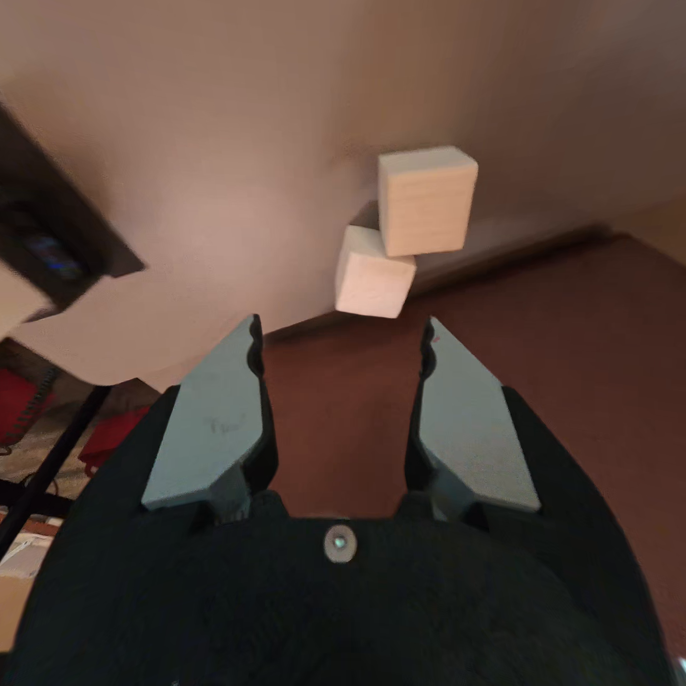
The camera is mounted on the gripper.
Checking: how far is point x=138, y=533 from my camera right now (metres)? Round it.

The scene depth at point x=138, y=533 is 0.05 metres.

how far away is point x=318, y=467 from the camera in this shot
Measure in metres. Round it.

From the viewpoint of this photo, point x=318, y=467 is 0.21 metres away.

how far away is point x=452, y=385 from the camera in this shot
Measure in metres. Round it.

The distance from the camera to point x=452, y=385 comes out to 0.09 metres.

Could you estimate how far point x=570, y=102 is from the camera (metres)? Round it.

The distance from the camera to point x=570, y=102 is 0.18 metres.

